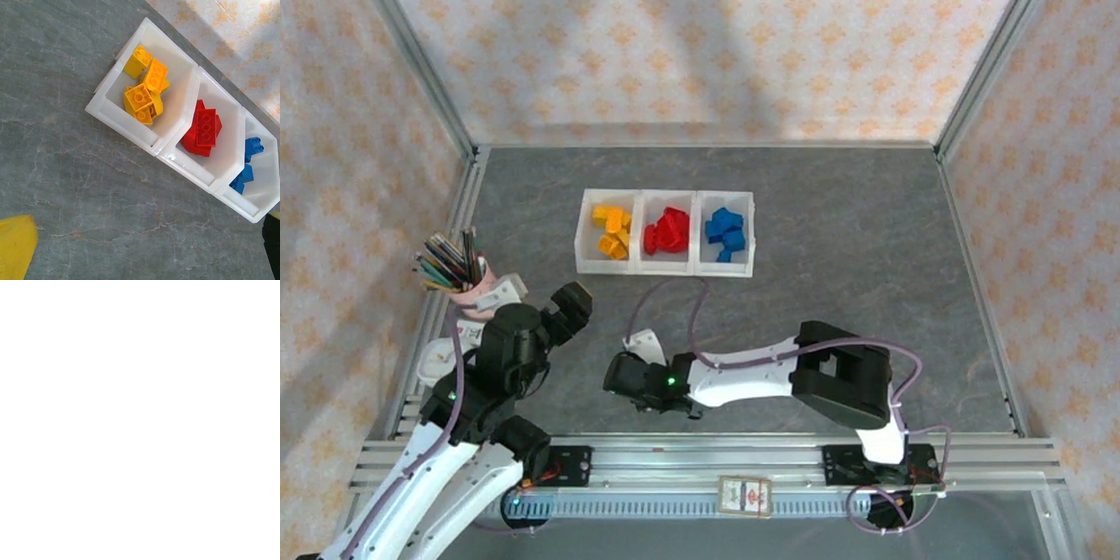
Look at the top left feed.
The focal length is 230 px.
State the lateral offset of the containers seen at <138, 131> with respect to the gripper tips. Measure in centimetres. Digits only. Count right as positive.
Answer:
-1.5
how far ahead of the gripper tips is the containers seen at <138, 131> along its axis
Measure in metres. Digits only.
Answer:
0.221
